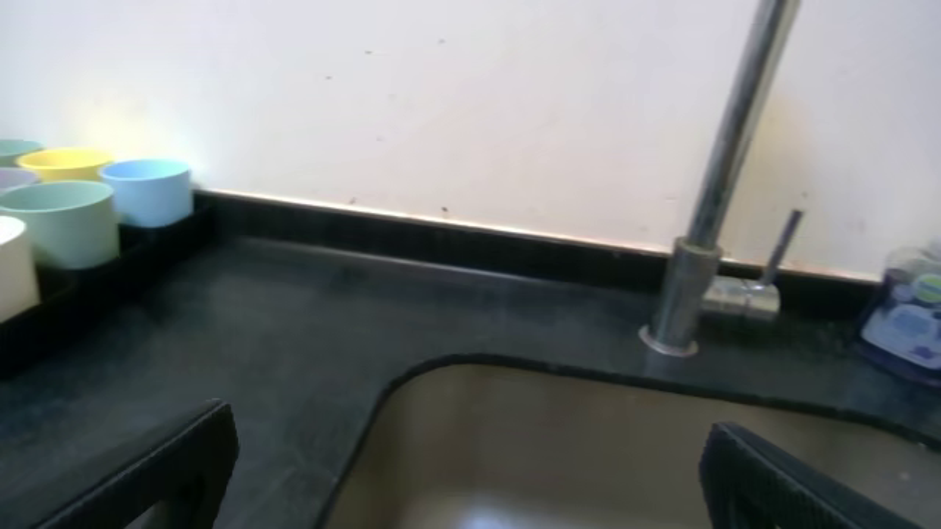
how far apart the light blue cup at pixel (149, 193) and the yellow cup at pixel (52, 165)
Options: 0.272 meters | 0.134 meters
0.134 meters
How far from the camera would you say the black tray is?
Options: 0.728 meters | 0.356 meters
0.356 meters
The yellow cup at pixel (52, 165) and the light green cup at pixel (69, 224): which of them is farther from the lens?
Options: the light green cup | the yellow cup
the yellow cup
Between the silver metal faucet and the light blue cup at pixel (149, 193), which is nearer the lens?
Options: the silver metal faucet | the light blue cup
the silver metal faucet
